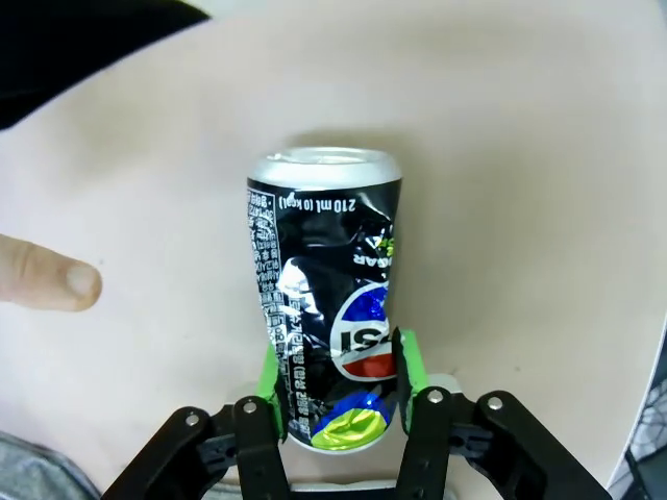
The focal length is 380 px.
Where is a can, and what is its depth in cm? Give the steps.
Position in the image: (323, 281)
Edge pixels: (260, 300), (387, 300)
Span in the image = 387 - 260 = 127 px
Actual span: about 4.0 cm
Distance = focal length * actual span / span in the image = 380 * 4.0 / 127 = 12.0 cm
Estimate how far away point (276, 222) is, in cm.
10.6
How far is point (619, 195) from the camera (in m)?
0.133
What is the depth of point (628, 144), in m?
0.124
